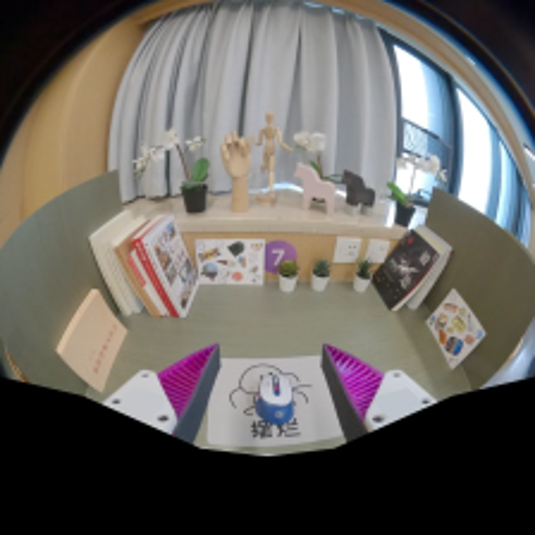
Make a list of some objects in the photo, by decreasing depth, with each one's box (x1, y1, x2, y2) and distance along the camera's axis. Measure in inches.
- small potted succulent: [310, 260, 330, 291]; 25.1 in
- white paper with drawing: [196, 239, 265, 284]; 24.9 in
- small potted succulent: [353, 260, 373, 291]; 24.6 in
- small potted succulent: [279, 260, 299, 291]; 24.5 in
- pink horse figurine: [294, 162, 334, 215]; 24.4 in
- black horse figurine: [342, 170, 375, 208]; 24.1 in
- potted white orchid: [294, 131, 342, 182]; 23.4 in
- wooden mannequin figure: [256, 112, 294, 203]; 23.3 in
- potted white orchid: [387, 155, 447, 227]; 23.3 in
- potted white orchid: [134, 129, 210, 213]; 22.6 in
- black book: [373, 229, 439, 310]; 21.9 in
- wooden hand model: [220, 131, 253, 213]; 20.7 in
- red and white book: [131, 215, 198, 318]; 18.0 in
- red and white book: [129, 251, 170, 315]; 17.3 in
- beige book: [112, 217, 162, 318]; 16.2 in
- blue and white computer mouse: [256, 373, 294, 425]; 12.7 in
- white paper with drawing: [208, 356, 342, 447]; 12.2 in

